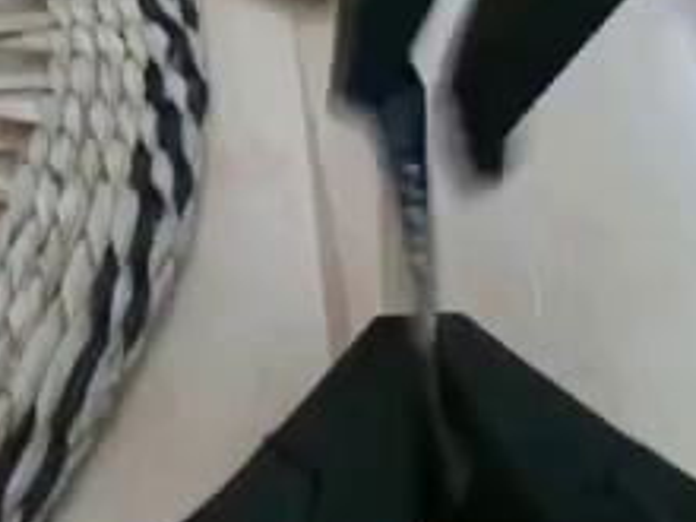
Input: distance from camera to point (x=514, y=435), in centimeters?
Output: 7.7 cm
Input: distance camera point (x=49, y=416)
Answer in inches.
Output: 6.1 in
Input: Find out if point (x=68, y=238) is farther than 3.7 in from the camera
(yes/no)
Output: yes
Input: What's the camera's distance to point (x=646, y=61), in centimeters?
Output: 22.6 cm
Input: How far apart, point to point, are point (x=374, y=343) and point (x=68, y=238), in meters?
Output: 0.092 m
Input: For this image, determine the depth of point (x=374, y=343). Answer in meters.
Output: 0.097 m
